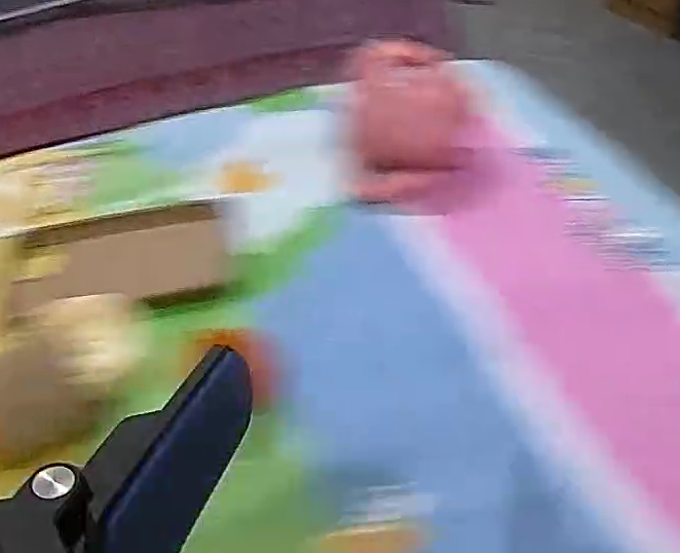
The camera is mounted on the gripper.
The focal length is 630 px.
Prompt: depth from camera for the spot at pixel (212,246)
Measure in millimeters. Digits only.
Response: 359

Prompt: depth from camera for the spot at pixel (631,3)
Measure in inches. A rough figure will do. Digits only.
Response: 77

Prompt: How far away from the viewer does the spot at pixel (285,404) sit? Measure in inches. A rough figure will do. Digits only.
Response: 11

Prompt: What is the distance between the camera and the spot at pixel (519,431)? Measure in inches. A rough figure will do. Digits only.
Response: 10

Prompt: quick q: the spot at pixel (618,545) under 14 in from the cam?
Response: yep

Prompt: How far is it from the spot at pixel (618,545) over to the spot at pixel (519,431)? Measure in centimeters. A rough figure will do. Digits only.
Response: 7

